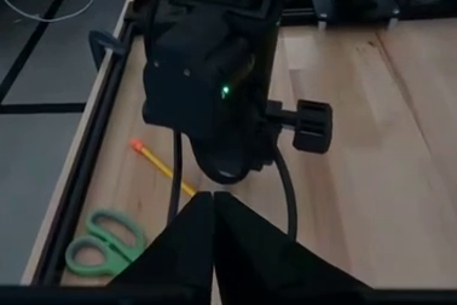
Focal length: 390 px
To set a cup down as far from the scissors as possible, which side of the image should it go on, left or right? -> right
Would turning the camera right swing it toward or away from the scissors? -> away from
